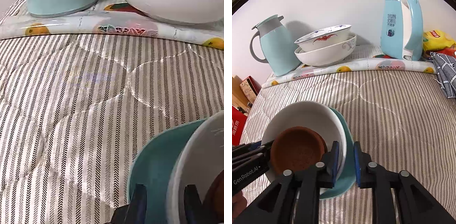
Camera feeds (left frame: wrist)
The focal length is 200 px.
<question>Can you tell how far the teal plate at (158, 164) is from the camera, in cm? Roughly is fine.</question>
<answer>Approx. 12 centimetres</answer>
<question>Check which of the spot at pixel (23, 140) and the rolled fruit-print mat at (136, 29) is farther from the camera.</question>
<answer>The rolled fruit-print mat at (136, 29)</answer>
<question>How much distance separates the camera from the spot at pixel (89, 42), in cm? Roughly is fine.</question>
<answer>Approx. 25 centimetres</answer>
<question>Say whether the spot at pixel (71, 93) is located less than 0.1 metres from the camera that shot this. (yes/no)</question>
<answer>No</answer>
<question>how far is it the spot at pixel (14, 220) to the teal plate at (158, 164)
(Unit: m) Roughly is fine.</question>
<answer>Approx. 0.14 metres</answer>
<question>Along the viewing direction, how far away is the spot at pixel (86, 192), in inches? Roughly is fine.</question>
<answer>Approx. 6 inches</answer>
